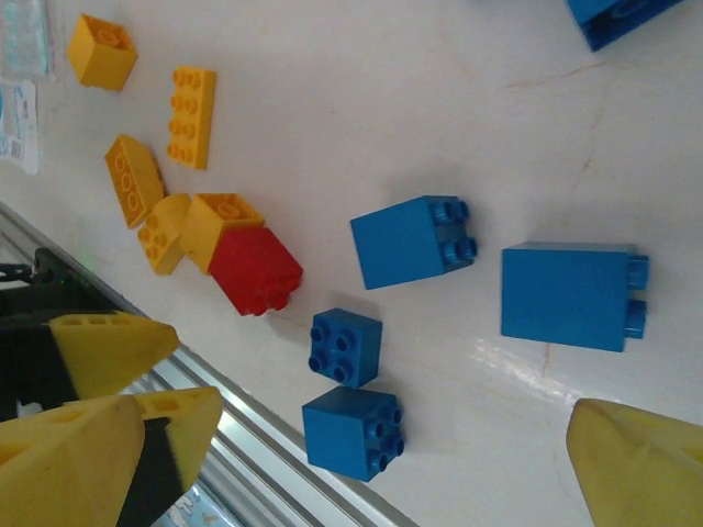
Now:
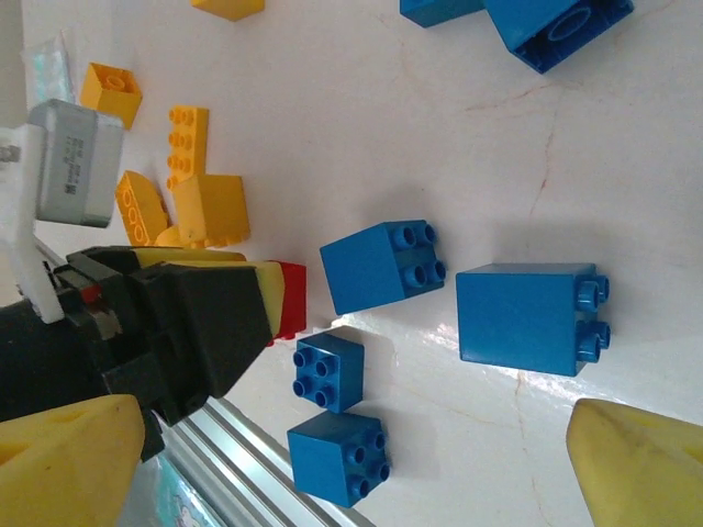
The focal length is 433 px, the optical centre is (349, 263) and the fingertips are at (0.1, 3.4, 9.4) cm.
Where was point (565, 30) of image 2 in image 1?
[629, 7]
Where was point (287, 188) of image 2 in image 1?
[304, 159]
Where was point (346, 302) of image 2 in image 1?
[378, 276]
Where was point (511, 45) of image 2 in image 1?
[580, 18]
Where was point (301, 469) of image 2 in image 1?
[317, 444]
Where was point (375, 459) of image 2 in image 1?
[391, 434]
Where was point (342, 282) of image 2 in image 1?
[374, 256]
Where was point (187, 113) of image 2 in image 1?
[193, 75]
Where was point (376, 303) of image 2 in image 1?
[410, 278]
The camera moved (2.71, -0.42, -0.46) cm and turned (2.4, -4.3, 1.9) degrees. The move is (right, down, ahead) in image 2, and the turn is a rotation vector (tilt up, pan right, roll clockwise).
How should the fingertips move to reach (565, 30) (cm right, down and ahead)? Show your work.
Match in image 1: (629, 7)
Lens distortion: small
With the camera's turn undone = (629, 7) rotated by (-2.4, 4.3, -1.9) degrees = (661, 9)
Disparity in x = 661 - 565 = 96 px
Pixels from centre = 661 - 349 = 312 px
Depth = (focal length * move right - pixels from centre * move ahead) / disparity = (433 * 2.71 - 312 * (-0.46)) / 96 = (1173.43 - (-143.52)) / 96 = 1316.95 / 96 = 13.7 cm
Right of the camera = (x - centre x) * depth / focal length = (565 - 349) * 13.7 / 433 = 6.8 cm
Down from the camera = (y - centre y) * depth / focal length = (30 - 263) * 13.7 / 433 = -7.4 cm
From the fingertips = (right, down, depth) - fingertips = (6.8, -7.4, 13.7) - (0.1, 3.4, 9.4) = (6.7, -10.8, 4.3) cm
If I closed now, would that point be between the fingertips? no
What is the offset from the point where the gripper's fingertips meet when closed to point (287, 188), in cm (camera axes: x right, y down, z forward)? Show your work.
Match in image 1: (304, 159)
Lens distortion: small
With the camera's turn undone = (304, 159) rotated by (-2.4, 4.3, -1.9) degrees = (334, 179)
Disparity in x = 334 - 287 = 47 px
Pixels from centre = 334 - 349 = -15 px
Depth = (focal length * move right - pixels from centre * move ahead) / disparity = (433 * 2.71 - (-15) * (-0.46)) / 47 = (1173.43 - 6.9) / 47 = 1166.53 / 47 = 24.8 cm
Right of the camera = (x - centre x) * depth / focal length = (287 - 349) * 24.8 / 433 = -3.6 cm
Down from the camera = (y - centre y) * depth / focal length = (188 - 263) * 24.8 / 433 = -4.3 cm
From the fingertips = (right, down, depth) - fingertips = (-3.6, -4.3, 24.8) - (0.1, 3.4, 9.4) = (-3.7, -7.7, 15.4) cm
If I closed now, would that point be between the fingertips? no
